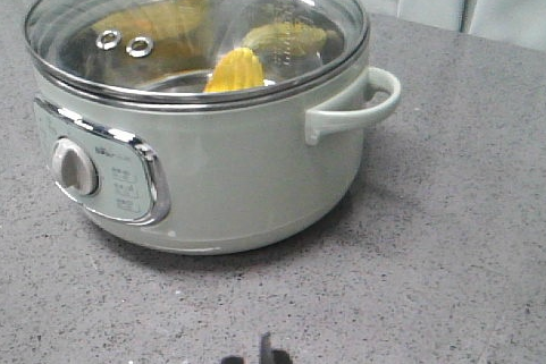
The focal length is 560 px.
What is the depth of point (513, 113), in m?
0.553
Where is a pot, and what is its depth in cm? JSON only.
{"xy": [202, 115], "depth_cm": 31.7}
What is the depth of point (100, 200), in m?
0.372
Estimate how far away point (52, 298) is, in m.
0.396
